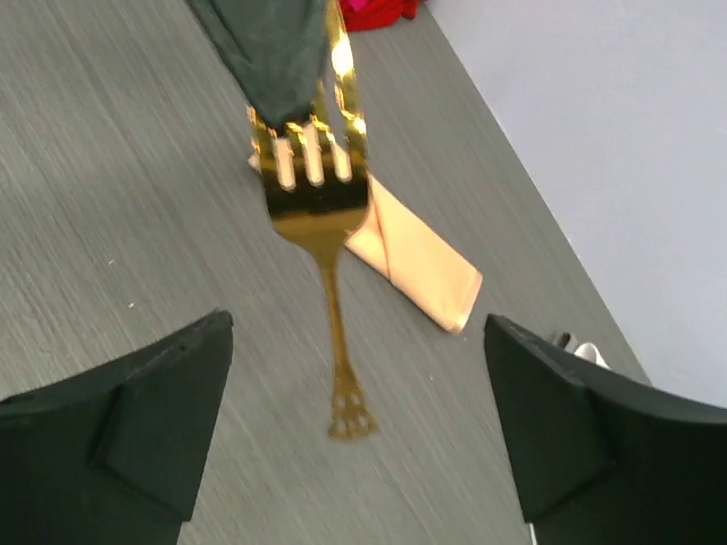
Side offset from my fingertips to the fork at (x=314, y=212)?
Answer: 0.010 m to the left.
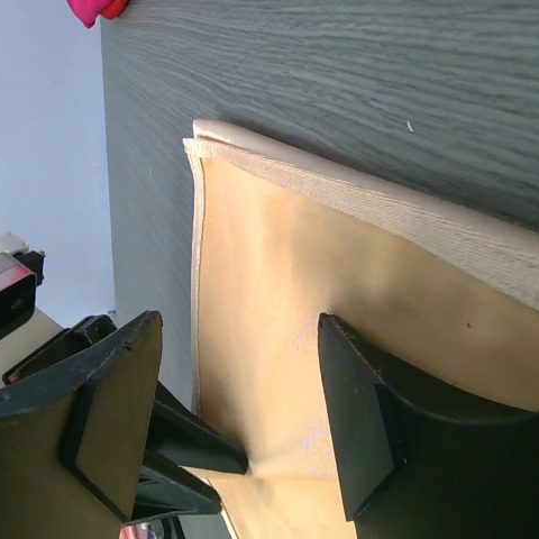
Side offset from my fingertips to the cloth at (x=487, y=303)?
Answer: 0.056 m to the right.
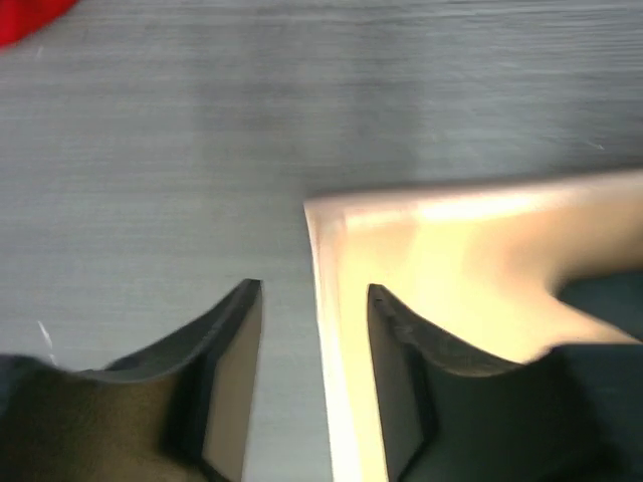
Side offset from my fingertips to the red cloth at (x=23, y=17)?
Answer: 0.121 m to the left.
